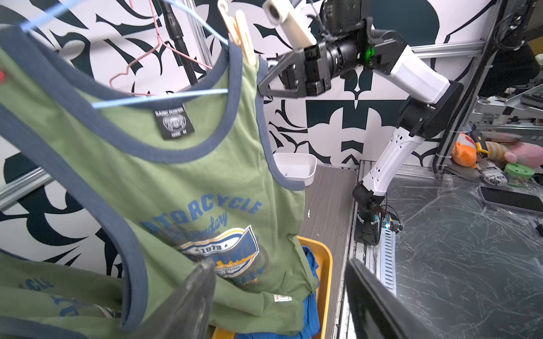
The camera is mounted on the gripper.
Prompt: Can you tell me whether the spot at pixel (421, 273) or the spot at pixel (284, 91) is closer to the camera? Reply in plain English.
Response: Going with the spot at pixel (284, 91).

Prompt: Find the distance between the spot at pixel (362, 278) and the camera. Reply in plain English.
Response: Roughly 7.7 centimeters.

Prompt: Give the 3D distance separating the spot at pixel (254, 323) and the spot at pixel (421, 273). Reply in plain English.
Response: Looks like 48.0 centimeters.

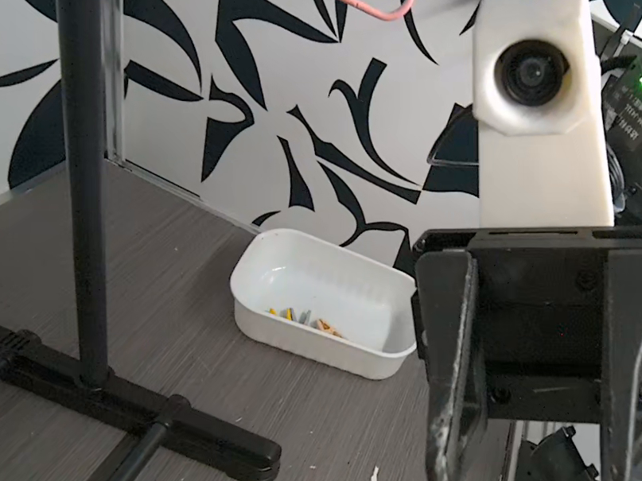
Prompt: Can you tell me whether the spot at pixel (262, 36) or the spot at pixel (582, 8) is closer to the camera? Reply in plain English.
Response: Going with the spot at pixel (582, 8).

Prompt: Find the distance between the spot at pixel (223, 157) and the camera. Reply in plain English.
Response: Roughly 91.9 centimeters.

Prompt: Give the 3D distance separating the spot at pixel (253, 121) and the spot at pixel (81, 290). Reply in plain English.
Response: Looks like 40.0 centimeters.

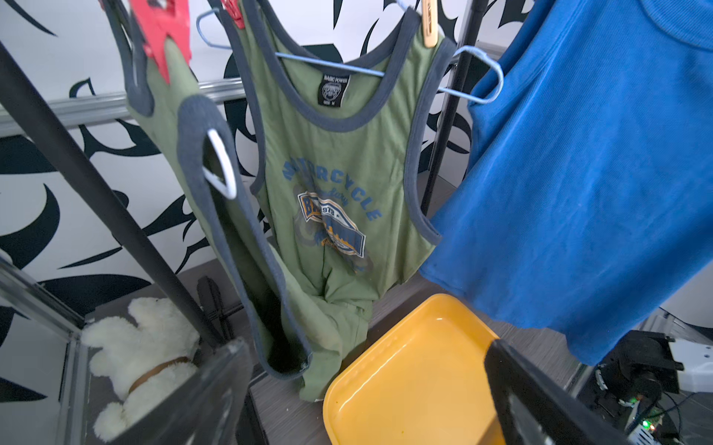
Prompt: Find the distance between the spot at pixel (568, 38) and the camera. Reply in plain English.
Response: Roughly 25.9 centimeters.

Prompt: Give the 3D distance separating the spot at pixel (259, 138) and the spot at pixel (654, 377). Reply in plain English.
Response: Looks like 80.4 centimeters.

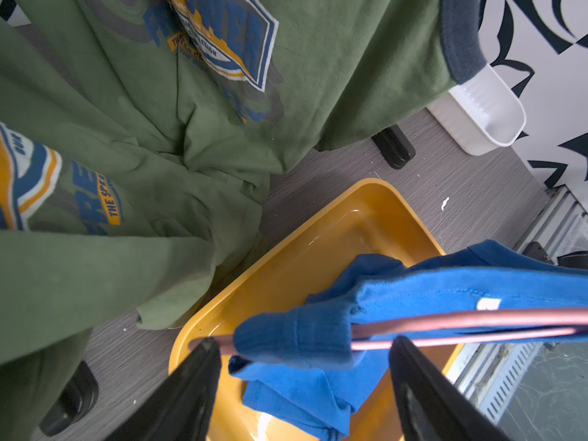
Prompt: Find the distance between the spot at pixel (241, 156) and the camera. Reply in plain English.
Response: Roughly 30.0 centimeters.

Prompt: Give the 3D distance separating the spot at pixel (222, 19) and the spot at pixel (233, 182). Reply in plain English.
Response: Looks like 16.3 centimeters.

